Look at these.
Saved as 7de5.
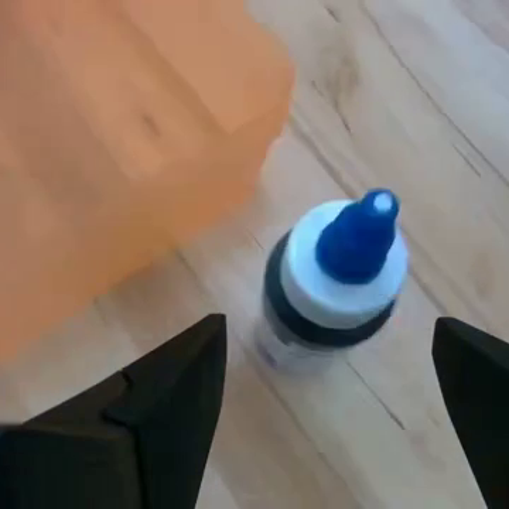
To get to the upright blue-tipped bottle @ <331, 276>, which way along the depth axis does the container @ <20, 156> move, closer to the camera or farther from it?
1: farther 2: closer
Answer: 2
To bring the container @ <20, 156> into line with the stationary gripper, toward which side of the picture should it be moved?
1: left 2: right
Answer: 2
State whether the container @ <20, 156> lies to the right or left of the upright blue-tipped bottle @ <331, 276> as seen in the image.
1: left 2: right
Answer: 1
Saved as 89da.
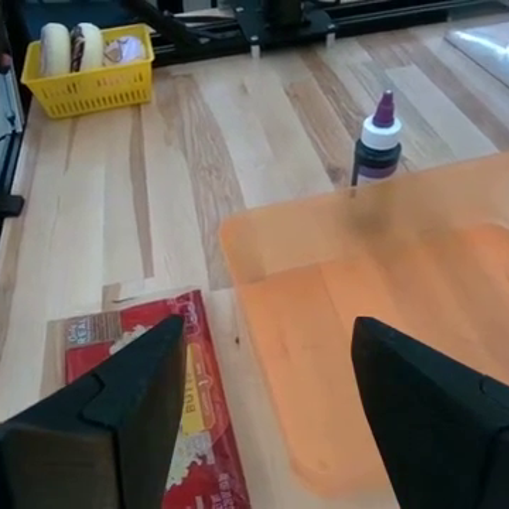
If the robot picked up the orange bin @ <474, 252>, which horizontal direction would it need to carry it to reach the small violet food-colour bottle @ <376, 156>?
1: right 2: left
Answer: 2
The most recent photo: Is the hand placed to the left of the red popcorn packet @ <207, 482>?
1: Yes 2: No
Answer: 2
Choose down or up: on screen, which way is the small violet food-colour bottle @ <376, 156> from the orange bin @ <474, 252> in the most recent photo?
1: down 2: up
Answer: 2
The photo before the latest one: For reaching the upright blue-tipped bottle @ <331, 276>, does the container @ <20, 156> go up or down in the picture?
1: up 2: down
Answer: 2
